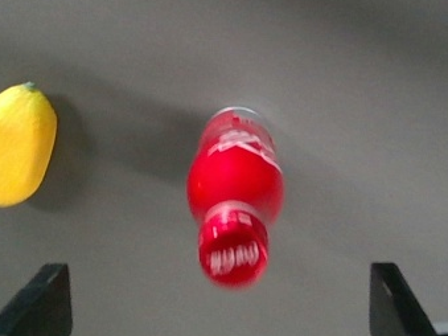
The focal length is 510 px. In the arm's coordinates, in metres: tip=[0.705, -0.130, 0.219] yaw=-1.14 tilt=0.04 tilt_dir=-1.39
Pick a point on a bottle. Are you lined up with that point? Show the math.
Bottle: at (234, 184)
Spot straight below the gripper: (218, 215)
Offset right in the picture ≈ 0.007 m
Offset up in the picture ≈ 0.002 m
Picture right, in the arm's axes = (cos(yaw), sin(yaw)) = (cos(-1.14), sin(-1.14)) = (0.418, -0.909)
Picture up, in the arm's axes = (-sin(yaw), cos(yaw)) = (0.909, 0.418)
Move = offset right × picture right + offset up × picture up = 0.007 × (0.418, -0.909) + 0.002 × (0.909, 0.418) = (0.005, -0.006) m
Goal = tip + move = (0.705, -0.130) + (0.005, -0.006) = (0.710, -0.136) m
Distance to move = √(0.005² + (-0.006)²) = 0.008 m
Lined up (within 0.02 m)? 0.008 < 0.02, so yes
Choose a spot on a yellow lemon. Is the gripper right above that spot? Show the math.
Yellow lemon: at (12, 147)
Spot straight below the gripper: (218, 215)
Offset right in the picture ≈ -0.131 m
Offset up in the picture ≈ 0.002 m
Picture right, in the arm's axes = (cos(yaw), sin(yaw)) = (cos(-1.14), sin(-1.14)) = (0.418, -0.909)
Picture up, in the arm's axes = (-sin(yaw), cos(yaw)) = (0.909, 0.418)
Move = offset right × picture right + offset up × picture up = -0.131 × (0.418, -0.909) + 0.002 × (0.909, 0.418) = (-0.053, 0.120) m
Goal = tip + move = (0.705, -0.130) + (-0.053, 0.120) = (0.652, -0.010) m
Distance to move = √((-0.053)² + 0.120²) = 0.131 m
Lined up (within 0.02 m)? 0.131 ≥ 0.02, so no
